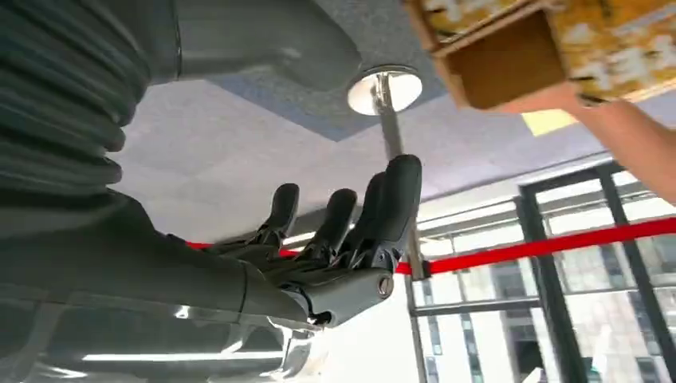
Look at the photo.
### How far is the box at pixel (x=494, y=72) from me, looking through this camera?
0.130 meters

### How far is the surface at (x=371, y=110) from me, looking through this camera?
1.440 meters

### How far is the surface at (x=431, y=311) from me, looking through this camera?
2.436 meters

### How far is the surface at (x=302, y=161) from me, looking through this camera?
1.890 meters

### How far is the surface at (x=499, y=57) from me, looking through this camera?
0.129 meters

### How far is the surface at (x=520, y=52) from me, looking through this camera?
0.125 meters

